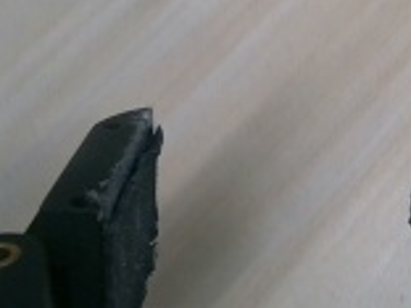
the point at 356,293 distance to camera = 5.8 inches
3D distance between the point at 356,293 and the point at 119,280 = 3.5 inches
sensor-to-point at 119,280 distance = 3.0 inches
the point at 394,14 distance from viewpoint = 6.6 inches
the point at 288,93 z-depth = 6.2 inches
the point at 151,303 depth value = 5.5 inches
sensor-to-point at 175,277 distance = 5.6 inches
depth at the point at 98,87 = 5.8 inches
